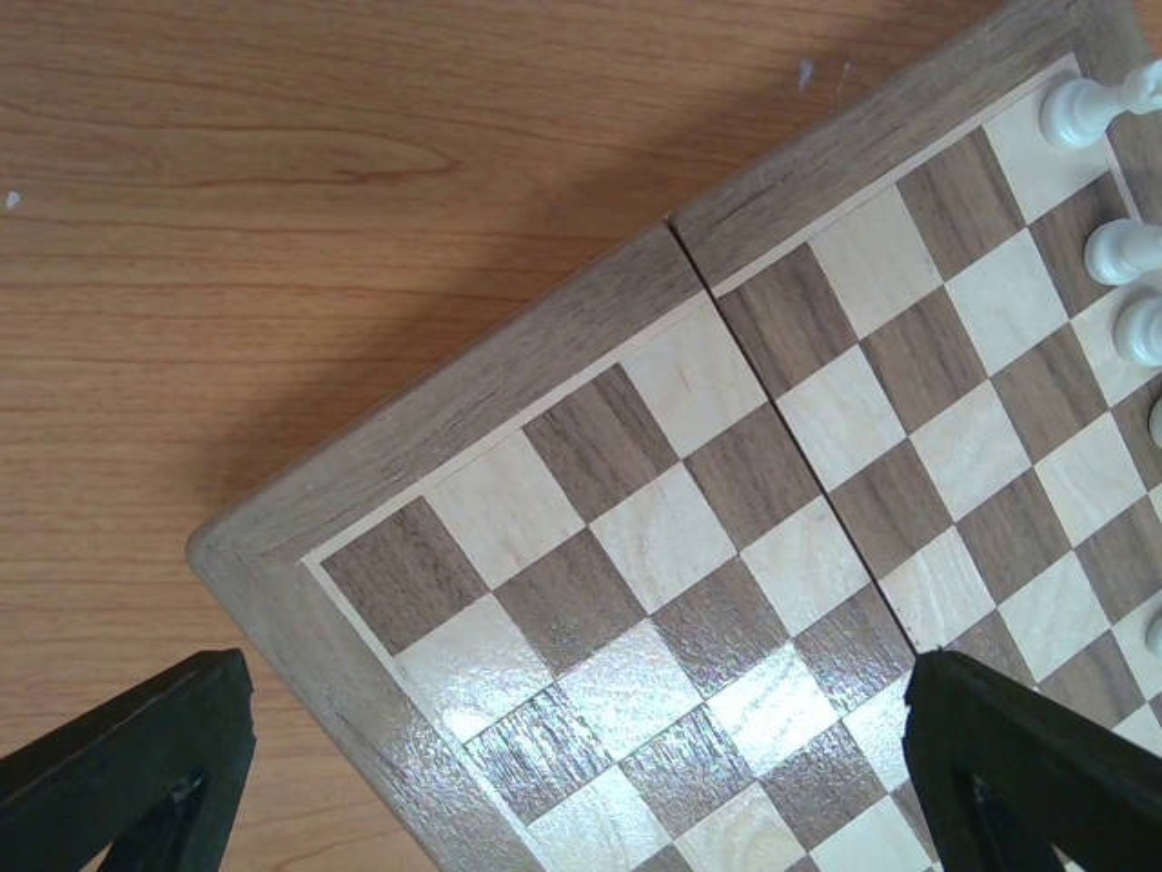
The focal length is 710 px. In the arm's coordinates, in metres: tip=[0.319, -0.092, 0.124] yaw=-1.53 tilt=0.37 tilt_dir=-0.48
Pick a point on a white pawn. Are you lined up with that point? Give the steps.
White pawn: pixel (1122, 249)
Where the gripper would land: (513, 538)
Offset right in the image ≈ 0.165 m
Offset up in the image ≈ 0.074 m
Image right, in the arm's axes = (cos(yaw), sin(yaw)) = (cos(-1.53), sin(-1.53)) = (0.041, -0.999)
Image up, in the arm's axes = (-sin(yaw), cos(yaw)) = (0.999, 0.041)
Move = offset right · image right + offset up · image up = 0.165 · (0.041, -0.999) + 0.074 · (0.999, 0.041) = (0.081, -0.162) m
Goal = tip + move = (0.319, -0.092) + (0.081, -0.162) = (0.400, -0.254) m
Distance to move = √(0.081² + (-0.162)²) = 0.181 m
Lined up (within 0.02 m)? 0.181 ≥ 0.02, so no
